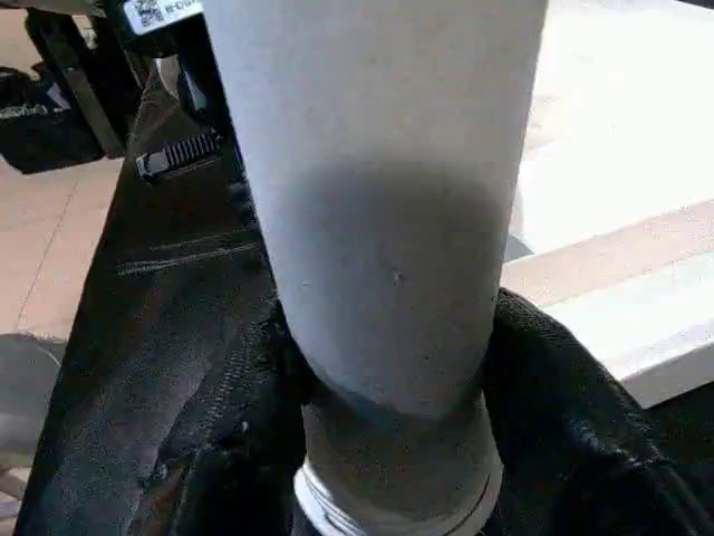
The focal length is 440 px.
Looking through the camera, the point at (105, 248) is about 0.26 meters away.
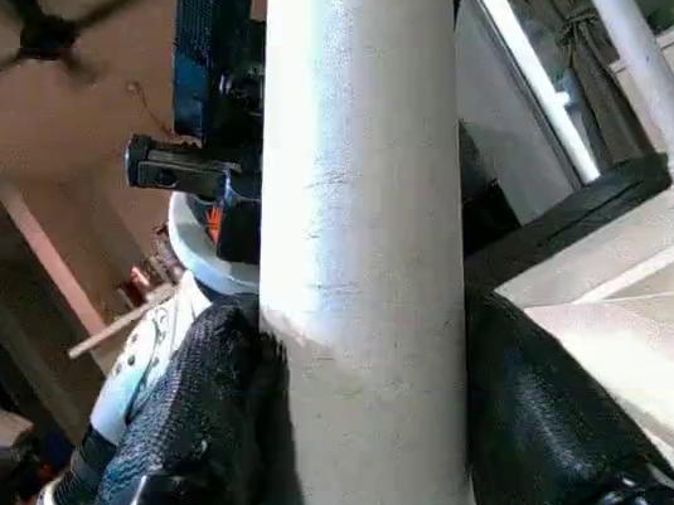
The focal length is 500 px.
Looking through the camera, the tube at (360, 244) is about 0.09 meters away.
